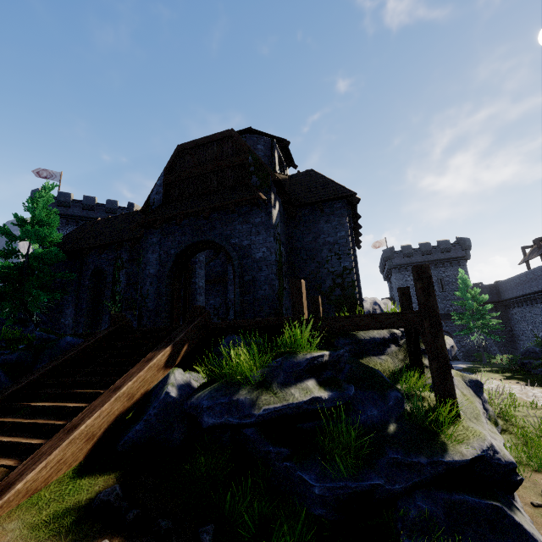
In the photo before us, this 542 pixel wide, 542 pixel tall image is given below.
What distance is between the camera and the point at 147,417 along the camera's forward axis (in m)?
4.63

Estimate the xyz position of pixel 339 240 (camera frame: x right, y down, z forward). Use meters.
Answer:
(3.23, -1.42, 12.84)

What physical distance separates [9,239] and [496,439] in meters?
23.5

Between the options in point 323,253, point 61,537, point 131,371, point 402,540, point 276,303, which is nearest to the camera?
point 61,537

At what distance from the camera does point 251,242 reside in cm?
1083

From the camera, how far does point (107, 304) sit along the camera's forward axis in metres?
16.5

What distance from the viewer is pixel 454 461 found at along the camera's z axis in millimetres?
4363

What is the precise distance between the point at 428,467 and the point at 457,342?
134ft

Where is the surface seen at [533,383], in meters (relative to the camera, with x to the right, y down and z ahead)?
(18.30, 7.81, 18.86)

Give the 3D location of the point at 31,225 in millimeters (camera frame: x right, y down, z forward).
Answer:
(-13546, -2565, 15344)

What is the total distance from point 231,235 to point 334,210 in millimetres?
5376

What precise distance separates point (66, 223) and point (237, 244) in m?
33.0

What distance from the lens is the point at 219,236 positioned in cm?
1143

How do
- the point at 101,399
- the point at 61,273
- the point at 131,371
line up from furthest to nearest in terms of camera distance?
the point at 61,273 > the point at 131,371 > the point at 101,399

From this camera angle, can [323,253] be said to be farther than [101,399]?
Yes

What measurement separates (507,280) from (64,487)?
47403mm

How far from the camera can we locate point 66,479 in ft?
12.5

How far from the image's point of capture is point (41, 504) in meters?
3.43

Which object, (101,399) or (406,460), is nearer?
(406,460)

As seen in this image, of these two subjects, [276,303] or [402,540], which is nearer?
[402,540]

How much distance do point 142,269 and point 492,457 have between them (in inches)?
501

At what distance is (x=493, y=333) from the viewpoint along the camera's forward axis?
38.8m

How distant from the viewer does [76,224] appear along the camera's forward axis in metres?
33.8
